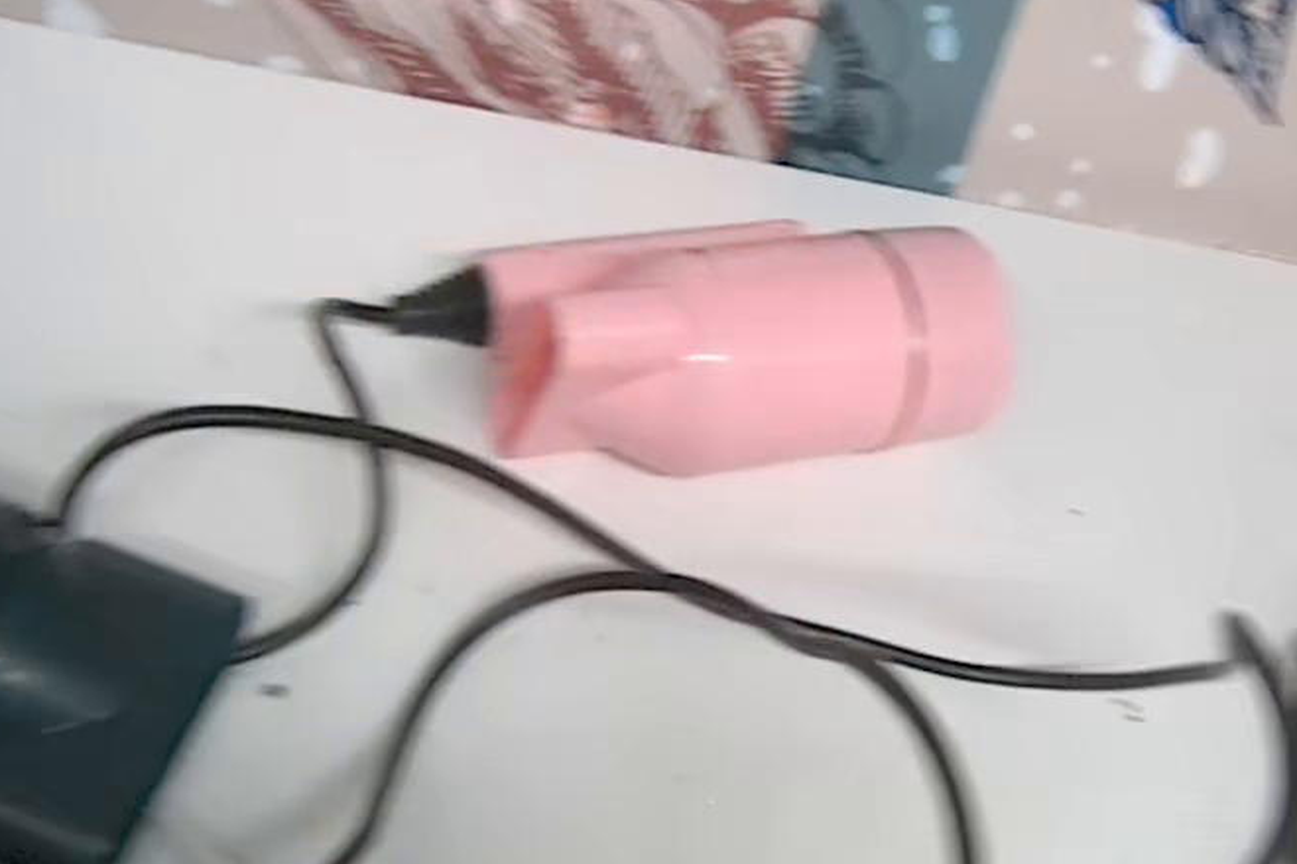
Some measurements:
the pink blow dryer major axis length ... 16 cm
